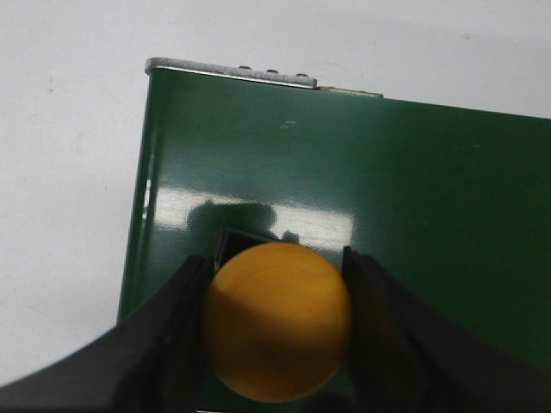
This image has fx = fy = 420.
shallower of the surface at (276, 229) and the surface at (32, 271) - The surface at (276, 229).
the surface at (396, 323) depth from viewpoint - 84 mm.
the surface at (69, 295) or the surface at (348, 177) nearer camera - The surface at (348, 177).
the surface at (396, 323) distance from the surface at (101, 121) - 229 mm.
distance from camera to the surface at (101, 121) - 260 mm.
